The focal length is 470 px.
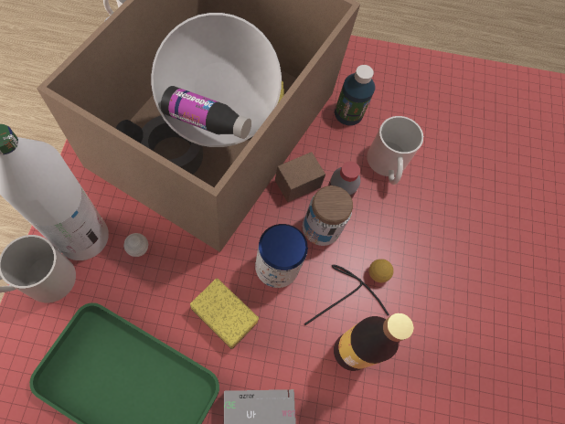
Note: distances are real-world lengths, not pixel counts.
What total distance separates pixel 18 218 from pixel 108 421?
4.394 feet

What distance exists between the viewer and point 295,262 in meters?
0.684

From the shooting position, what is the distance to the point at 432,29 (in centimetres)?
232.2

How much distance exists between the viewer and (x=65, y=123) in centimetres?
68.9

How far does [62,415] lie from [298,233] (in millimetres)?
447

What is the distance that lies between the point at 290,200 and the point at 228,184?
24.5 centimetres

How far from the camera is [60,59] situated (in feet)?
6.722

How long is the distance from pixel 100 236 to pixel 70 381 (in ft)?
0.753

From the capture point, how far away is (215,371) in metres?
0.713

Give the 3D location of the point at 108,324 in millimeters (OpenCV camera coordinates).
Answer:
(-279, 181, 722)

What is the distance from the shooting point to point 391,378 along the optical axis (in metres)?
0.738

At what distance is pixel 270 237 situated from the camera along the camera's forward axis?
2.284 feet

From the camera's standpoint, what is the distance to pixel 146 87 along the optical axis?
872 millimetres

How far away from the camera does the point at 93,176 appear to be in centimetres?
82.7

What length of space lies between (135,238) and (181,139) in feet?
0.740

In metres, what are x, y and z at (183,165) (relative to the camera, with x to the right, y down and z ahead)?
(-0.171, -0.079, 0.798)

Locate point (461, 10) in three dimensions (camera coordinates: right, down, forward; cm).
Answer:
(86.7, -98.0, 238.9)
